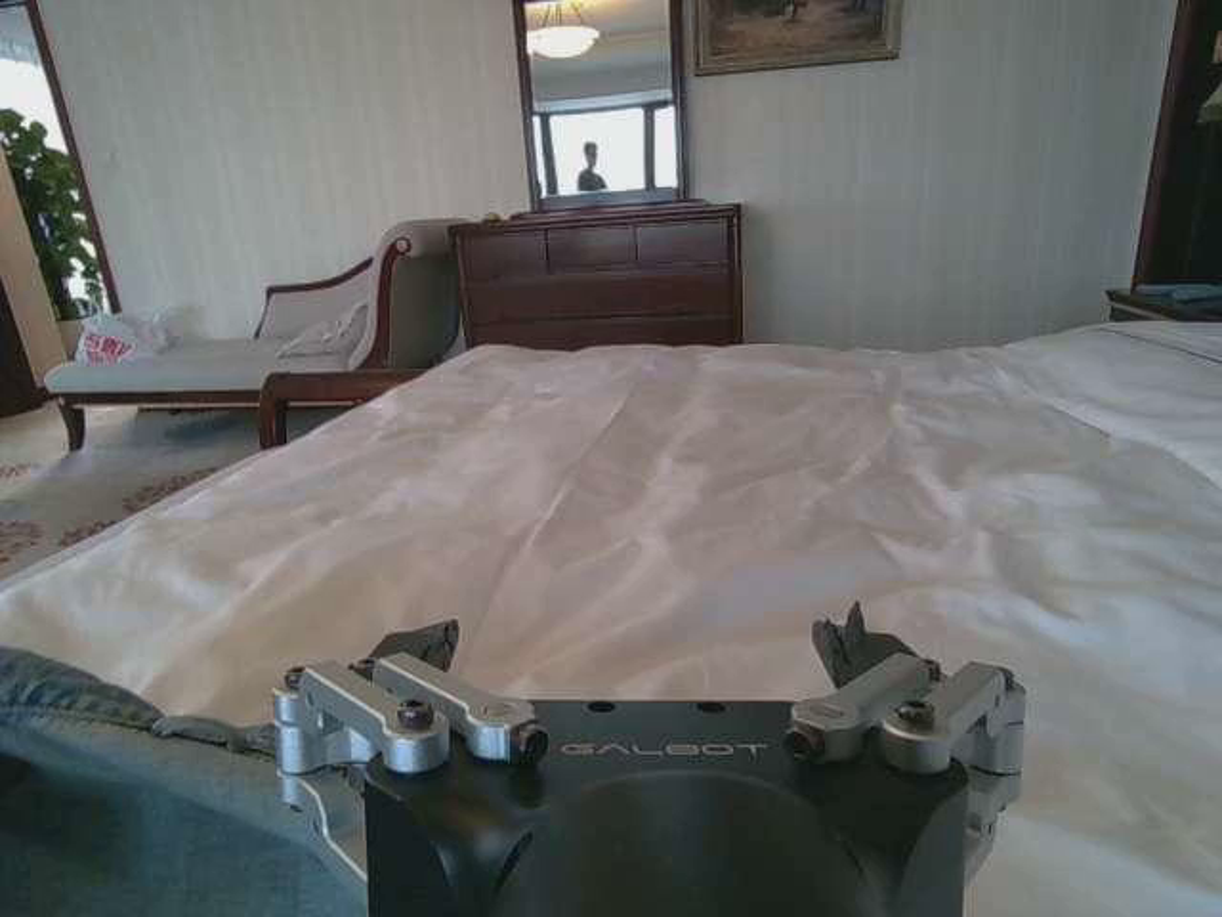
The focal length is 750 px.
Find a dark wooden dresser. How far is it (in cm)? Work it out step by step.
Position in the image: (608, 276)
Endpoints: (460, 280), (739, 273)
Apparent size = sqrt((739 - 460)^2 + (280 - 273)^2) = 279 px
Real size ≈ 112.8 cm
Depth = focal length * real size / apparent size = 750 * 112.8 / 279 = 303.2 cm
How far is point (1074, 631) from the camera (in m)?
0.500
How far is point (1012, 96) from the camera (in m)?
2.895
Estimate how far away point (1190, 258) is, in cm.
280.4
